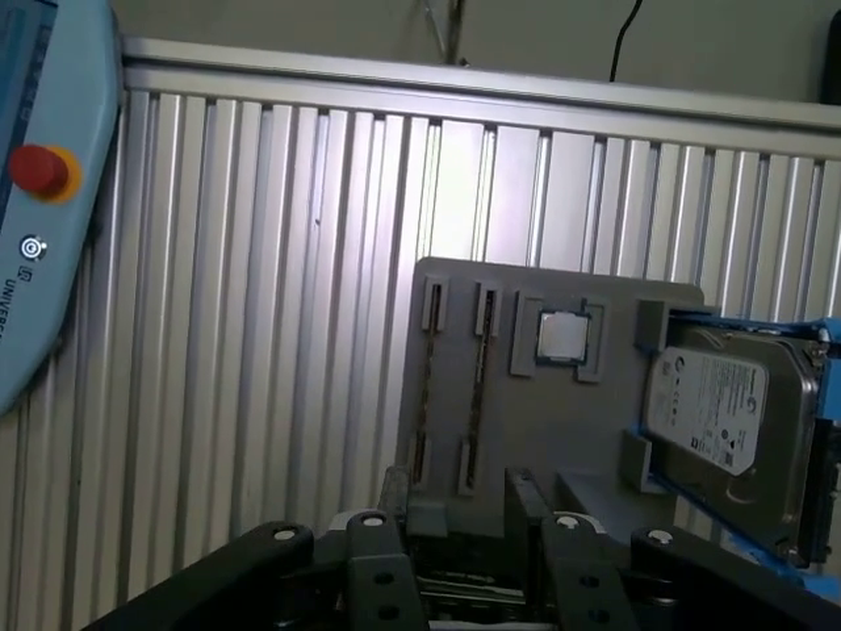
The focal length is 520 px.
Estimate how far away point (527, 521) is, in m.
0.116
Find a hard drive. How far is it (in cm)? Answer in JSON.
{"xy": [743, 446], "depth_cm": 25.9}
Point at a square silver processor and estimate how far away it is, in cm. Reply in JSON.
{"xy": [561, 335], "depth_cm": 35.3}
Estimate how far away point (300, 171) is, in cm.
36.5
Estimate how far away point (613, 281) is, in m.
0.364
